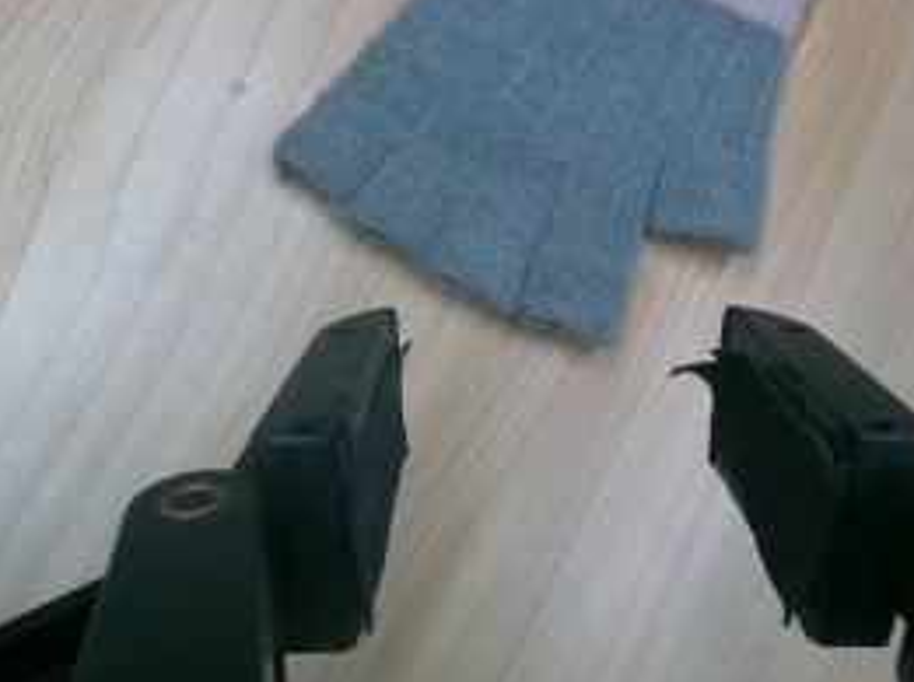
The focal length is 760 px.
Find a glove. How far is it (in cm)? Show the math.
Location: (534, 131)
Opposite edges: (278, 153), (765, 153)
Span in pixels = 765 - 278 = 487 px
Real span ≈ 12.9 cm
Distance from the camera = focal length × real span / span in pixels = 760 × 12.9 / 487 = 20.1 cm
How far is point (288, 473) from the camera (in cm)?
7.9
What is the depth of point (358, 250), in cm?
18.2
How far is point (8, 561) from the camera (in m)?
0.152
